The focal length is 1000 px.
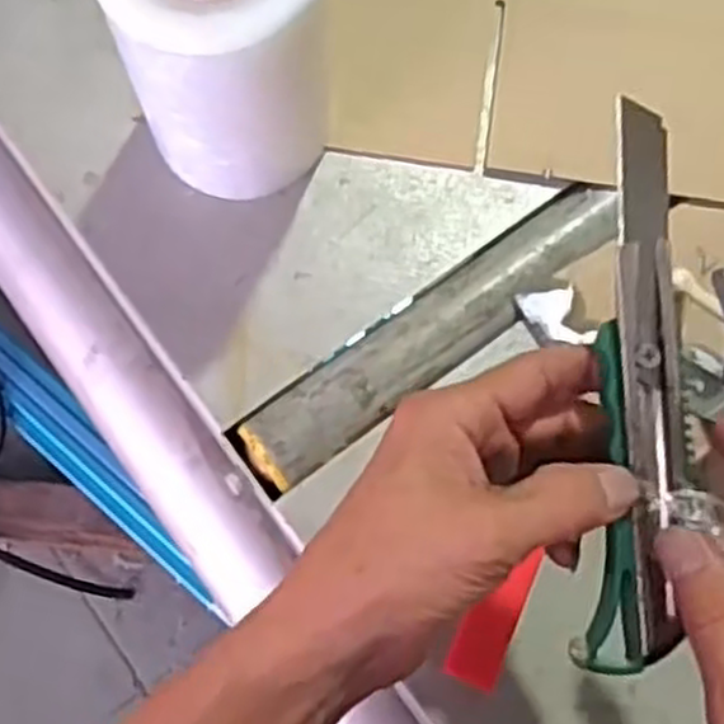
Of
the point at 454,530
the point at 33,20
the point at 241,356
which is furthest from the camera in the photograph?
the point at 33,20

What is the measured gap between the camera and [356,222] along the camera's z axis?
54.8 centimetres

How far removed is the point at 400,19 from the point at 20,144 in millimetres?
235

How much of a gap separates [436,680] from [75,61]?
39.4 cm

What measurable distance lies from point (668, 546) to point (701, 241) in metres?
0.256

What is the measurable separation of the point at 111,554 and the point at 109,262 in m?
0.966

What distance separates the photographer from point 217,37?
405 mm

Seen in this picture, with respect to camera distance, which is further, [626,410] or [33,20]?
[33,20]

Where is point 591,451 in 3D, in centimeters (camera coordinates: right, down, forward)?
(8.5, 3.3, 37.8)

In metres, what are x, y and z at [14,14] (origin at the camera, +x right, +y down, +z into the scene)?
(-0.210, -0.210, 0.582)

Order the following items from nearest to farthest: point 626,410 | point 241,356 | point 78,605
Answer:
point 626,410 → point 241,356 → point 78,605

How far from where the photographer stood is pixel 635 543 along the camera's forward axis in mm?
355

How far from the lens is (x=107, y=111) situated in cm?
55.9

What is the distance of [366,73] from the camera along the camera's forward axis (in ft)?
1.900

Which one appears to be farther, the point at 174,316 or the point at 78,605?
the point at 78,605

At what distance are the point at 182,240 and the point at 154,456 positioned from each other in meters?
0.135

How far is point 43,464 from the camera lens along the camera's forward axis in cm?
138.4

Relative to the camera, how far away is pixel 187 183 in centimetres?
54.7

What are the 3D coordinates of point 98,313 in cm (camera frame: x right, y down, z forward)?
(-15.9, -3.0, 59.3)

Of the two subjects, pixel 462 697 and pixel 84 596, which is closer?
pixel 462 697

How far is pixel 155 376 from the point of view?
586 mm

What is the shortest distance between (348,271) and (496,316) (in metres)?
0.082

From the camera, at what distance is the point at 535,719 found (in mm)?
479
